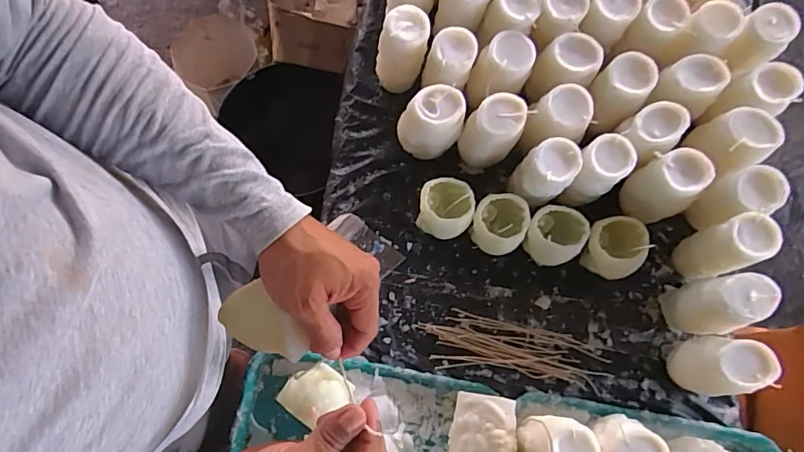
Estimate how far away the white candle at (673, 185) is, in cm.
61.9
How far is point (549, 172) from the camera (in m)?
0.599
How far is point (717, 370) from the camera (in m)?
0.550
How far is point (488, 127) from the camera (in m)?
0.613
